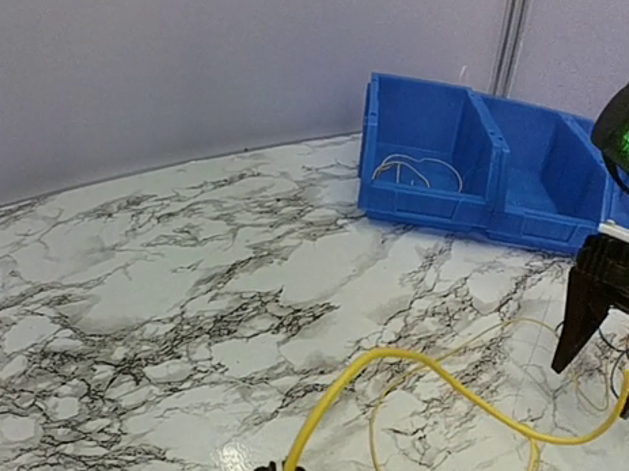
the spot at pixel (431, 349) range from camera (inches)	15.4
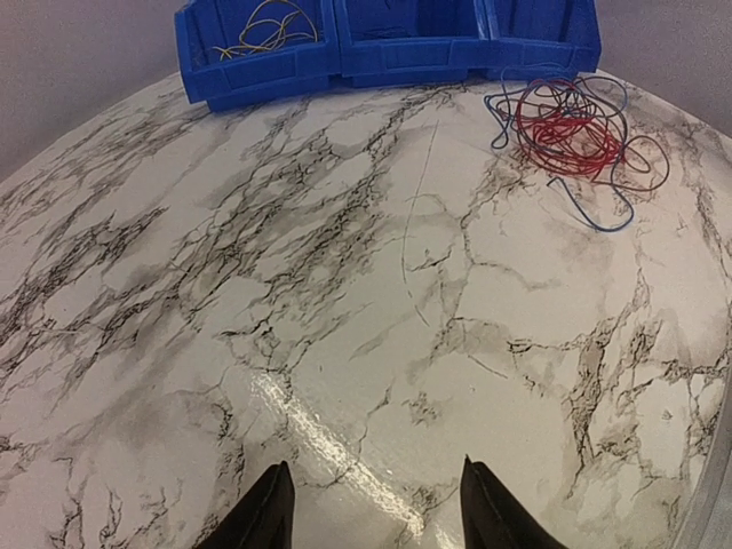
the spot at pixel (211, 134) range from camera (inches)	13.0
